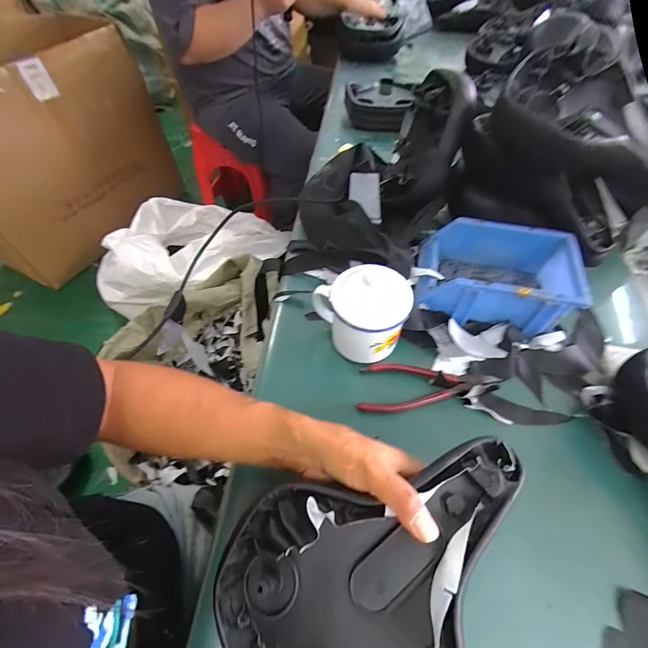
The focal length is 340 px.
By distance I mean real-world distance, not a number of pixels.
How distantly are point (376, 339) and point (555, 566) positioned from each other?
0.26 m

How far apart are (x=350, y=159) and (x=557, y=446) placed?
0.51m

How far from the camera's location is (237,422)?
287 mm

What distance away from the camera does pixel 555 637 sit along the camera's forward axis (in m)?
0.27

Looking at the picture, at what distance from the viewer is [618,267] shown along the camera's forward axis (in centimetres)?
53.0

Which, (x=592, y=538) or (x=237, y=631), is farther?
(x=592, y=538)

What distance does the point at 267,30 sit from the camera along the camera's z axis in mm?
1096

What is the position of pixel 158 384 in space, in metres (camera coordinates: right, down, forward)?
(-0.146, 0.054, 0.299)

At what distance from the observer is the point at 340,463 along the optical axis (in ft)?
0.84

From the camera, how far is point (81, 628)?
0.530 feet

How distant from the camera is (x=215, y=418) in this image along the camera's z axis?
0.29 meters

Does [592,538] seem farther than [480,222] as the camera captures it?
No

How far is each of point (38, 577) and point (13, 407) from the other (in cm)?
12.0

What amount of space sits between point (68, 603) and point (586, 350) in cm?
50.7

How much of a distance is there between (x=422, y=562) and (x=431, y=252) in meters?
0.36

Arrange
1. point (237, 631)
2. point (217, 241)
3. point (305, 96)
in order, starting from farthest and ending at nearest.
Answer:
point (305, 96), point (217, 241), point (237, 631)

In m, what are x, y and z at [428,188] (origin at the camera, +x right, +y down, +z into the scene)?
(0.150, -0.194, 0.485)

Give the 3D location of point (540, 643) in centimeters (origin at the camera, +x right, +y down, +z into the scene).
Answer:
(17.0, 25.0, 26.5)

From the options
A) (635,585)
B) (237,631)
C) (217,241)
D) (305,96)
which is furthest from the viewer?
(305,96)

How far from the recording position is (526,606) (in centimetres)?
28.1

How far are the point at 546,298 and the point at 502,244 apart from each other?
0.396ft

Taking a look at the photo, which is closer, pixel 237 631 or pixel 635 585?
pixel 237 631

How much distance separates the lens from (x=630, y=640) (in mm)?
265
